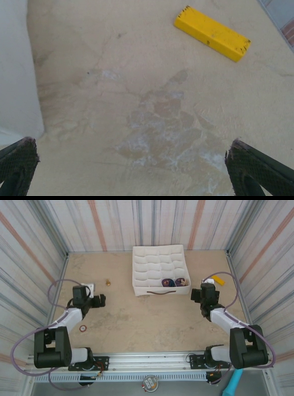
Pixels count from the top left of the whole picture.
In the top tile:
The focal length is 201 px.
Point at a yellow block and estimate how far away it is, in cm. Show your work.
Location: (212, 33)
Opposite edges: (179, 13), (246, 52)
Apparent span = √((246 - 179)² + (52 - 13)²) = 78 px
Actual span ≈ 9.1 cm
Distance from the camera = focal length × actual span / apparent span = 201 × 9.1 / 78 = 23.4 cm
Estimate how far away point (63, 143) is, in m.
0.180
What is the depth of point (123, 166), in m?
0.175
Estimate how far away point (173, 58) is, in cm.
23.4
